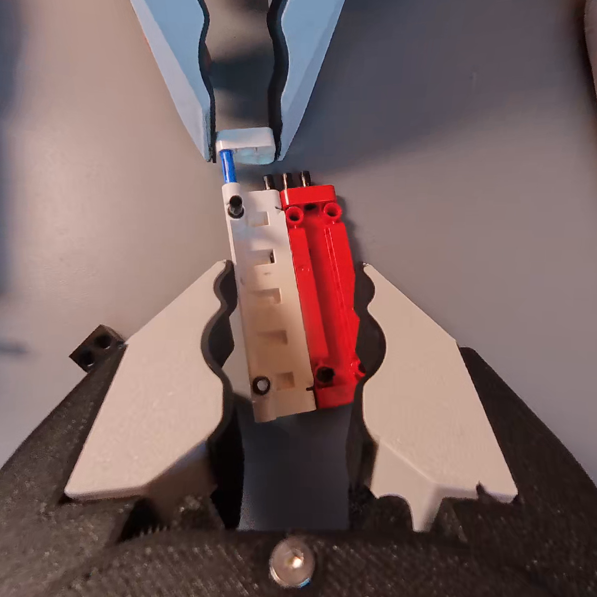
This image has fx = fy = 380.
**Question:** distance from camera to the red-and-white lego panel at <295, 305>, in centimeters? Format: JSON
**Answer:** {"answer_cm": 14.7}

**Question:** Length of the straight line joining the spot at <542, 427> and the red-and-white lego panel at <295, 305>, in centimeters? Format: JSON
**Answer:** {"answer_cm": 9.1}

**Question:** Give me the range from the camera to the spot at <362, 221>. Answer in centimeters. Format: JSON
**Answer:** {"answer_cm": 16.6}

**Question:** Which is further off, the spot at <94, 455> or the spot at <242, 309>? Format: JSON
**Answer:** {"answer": "spot at <242, 309>"}

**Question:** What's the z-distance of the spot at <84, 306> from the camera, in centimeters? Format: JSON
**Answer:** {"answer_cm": 15.2}

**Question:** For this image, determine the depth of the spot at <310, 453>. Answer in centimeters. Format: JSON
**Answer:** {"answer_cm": 14.4}

